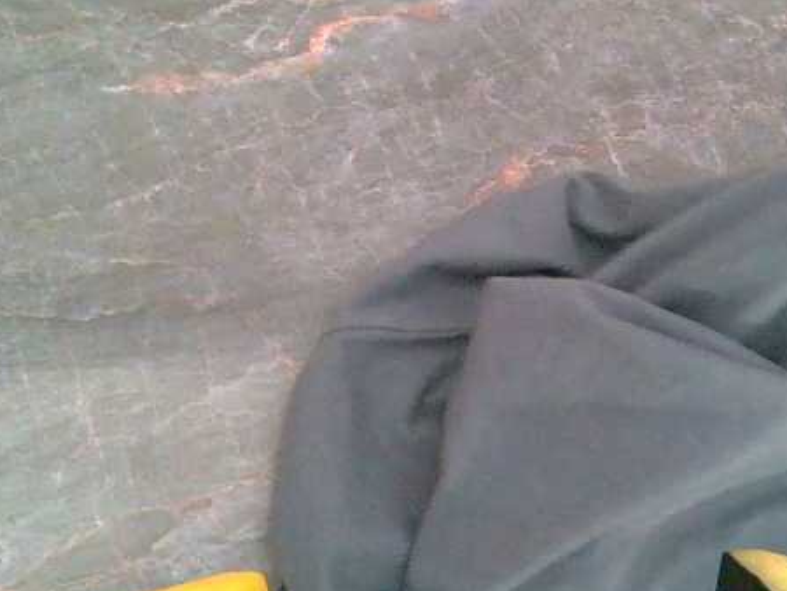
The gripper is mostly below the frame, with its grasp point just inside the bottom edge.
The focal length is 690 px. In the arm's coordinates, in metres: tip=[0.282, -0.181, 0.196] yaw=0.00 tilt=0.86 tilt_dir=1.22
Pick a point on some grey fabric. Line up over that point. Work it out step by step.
Grey fabric: pixel (609, 385)
Going straight down, the gripper lands at: (322, 583)
Error right in the image: about 0.091 m
Error up in the image: about 0.068 m
Image right, in the arm's axes = (cos(yaw), sin(yaw)) = (cos(0.00), sin(0.00)) = (1.000, 0.000)
Image up, in the arm's axes = (-sin(yaw), cos(yaw)) = (0.000, 1.000)
Move = error right * image right + error up * image up = 0.091 * (1.000, 0.000) + 0.068 * (0.000, 1.000) = (0.091, 0.068) m
Goal = tip + move = (0.282, -0.181) + (0.091, 0.068) = (0.373, -0.113) m
Distance to move = sqrt(0.091^2 + 0.068^2) = 0.114 m
Lined up to begin with (within 0.02 m)? 0.114 >= 0.02, so no
